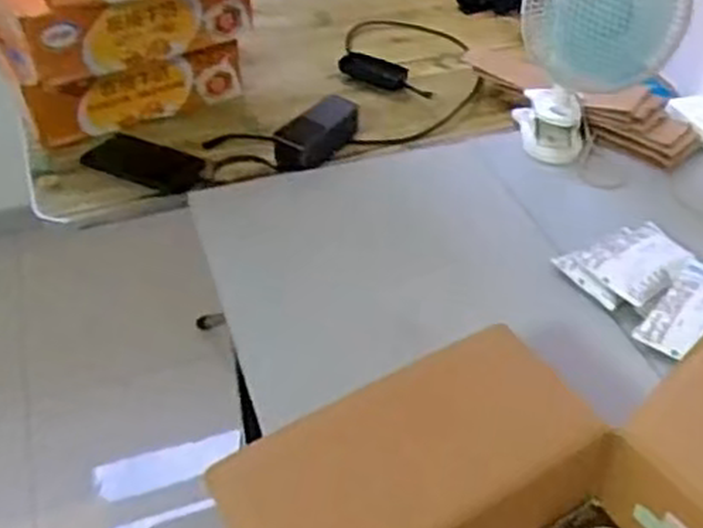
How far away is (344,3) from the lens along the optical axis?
1566 mm

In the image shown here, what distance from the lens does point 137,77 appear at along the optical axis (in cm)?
121.9

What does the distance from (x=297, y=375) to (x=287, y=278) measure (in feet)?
0.37

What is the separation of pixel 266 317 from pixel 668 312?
0.45 m

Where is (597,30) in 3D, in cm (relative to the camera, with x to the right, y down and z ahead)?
(31.5, -29.9, 108.5)

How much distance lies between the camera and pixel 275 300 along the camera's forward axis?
39.56 inches

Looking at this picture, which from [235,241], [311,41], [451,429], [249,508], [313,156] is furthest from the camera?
[311,41]

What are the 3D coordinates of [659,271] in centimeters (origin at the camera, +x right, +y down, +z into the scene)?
(34.6, 0.7, 95.5)

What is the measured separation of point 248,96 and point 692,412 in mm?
856

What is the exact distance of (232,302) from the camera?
99.7 centimetres

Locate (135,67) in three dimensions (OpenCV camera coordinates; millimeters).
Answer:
(-295, -270, 1202)

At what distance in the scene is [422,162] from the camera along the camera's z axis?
1171 millimetres

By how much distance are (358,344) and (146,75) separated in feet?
1.66

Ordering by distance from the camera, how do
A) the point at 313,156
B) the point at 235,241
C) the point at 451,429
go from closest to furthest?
the point at 451,429 → the point at 235,241 → the point at 313,156

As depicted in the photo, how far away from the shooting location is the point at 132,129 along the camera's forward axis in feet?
4.14

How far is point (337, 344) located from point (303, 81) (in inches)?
19.34

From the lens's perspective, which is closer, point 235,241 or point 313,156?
point 235,241

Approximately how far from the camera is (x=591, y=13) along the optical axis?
1076mm

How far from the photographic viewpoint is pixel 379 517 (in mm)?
640

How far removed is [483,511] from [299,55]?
3.346 feet

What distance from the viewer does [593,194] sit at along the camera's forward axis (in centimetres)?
113.0

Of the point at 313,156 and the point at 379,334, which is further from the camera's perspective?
the point at 313,156

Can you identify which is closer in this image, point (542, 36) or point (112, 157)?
point (542, 36)
